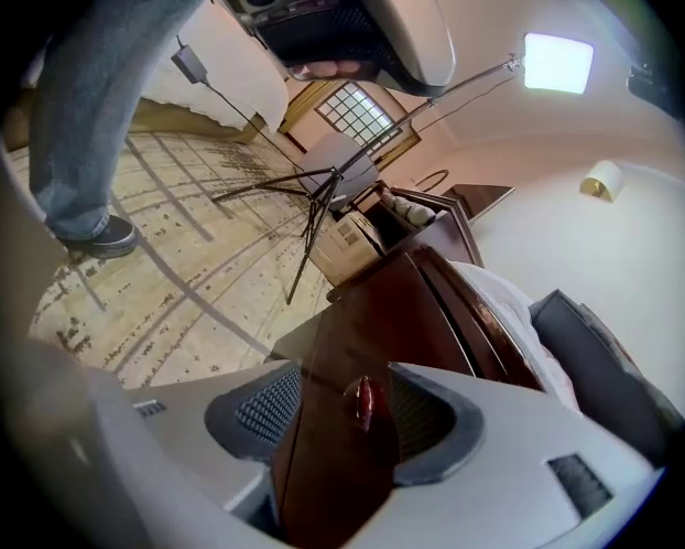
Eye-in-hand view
distance camera to the surface at <211, 364> (meters) = 0.28
Euclidean the surface at <368, 163>–the surface at <377, 246> (meters) = 1.17
real distance the surface at <211, 364> to the surface at <262, 138> (meters) = 2.38
